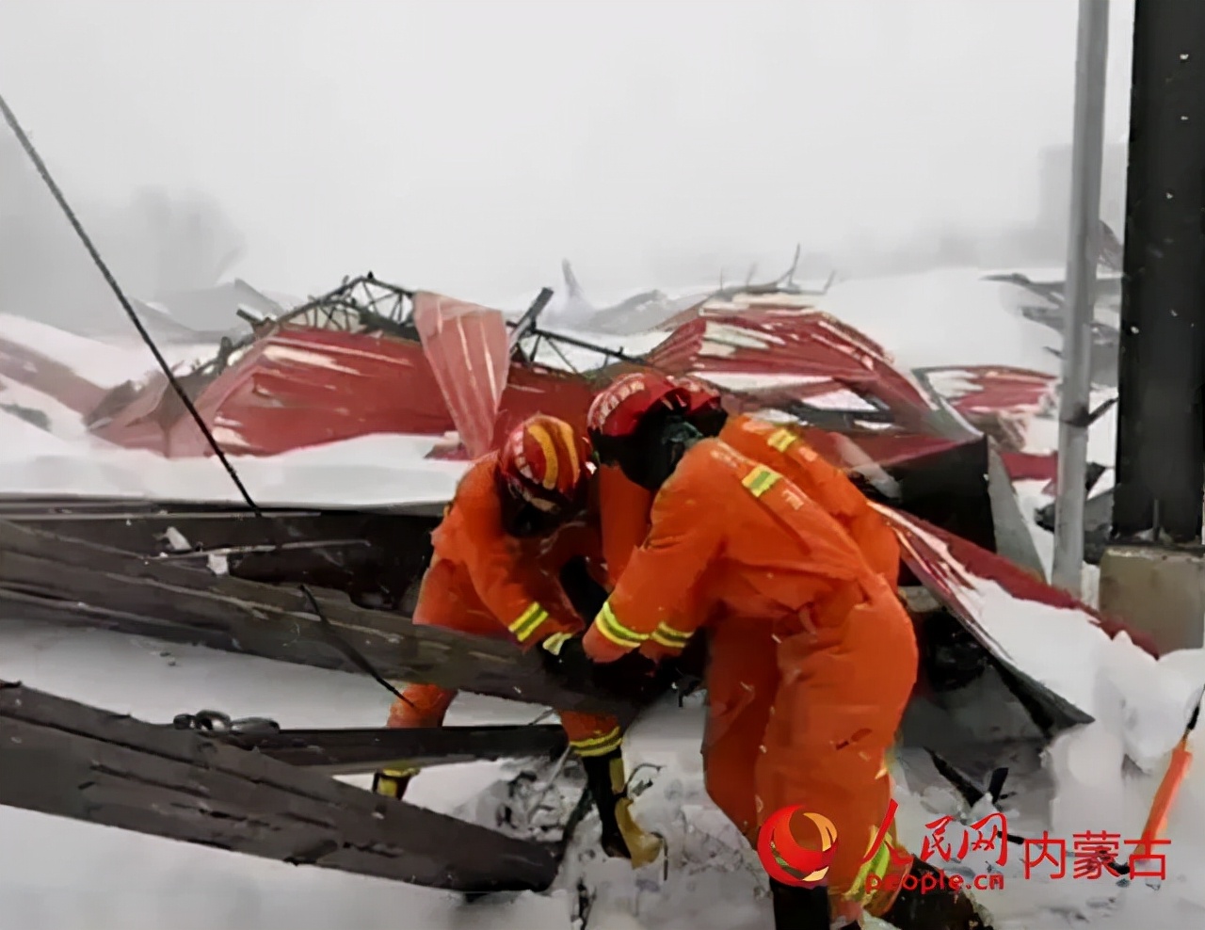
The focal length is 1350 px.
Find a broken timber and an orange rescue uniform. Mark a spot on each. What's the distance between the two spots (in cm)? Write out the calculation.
Broken timber: at (396, 745), depth ≈ 385.8 cm
Orange rescue uniform: at (773, 649), depth ≈ 369.3 cm
Difference in the image plane ≈ 109.8 cm
Depth difference = 385.8 − 369.3 = 16.5 cm
Straight-line distance = √(difference in the image plane² + depth difference²) = √(109.8² + 16.5²) = 111.0 cm
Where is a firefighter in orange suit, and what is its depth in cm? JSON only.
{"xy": [522, 593], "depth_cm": 380.3}
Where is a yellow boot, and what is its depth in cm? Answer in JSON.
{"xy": [618, 810], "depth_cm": 385.8}
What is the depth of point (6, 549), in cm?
373.3
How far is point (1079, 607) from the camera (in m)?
3.916
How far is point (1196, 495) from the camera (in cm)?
392.4
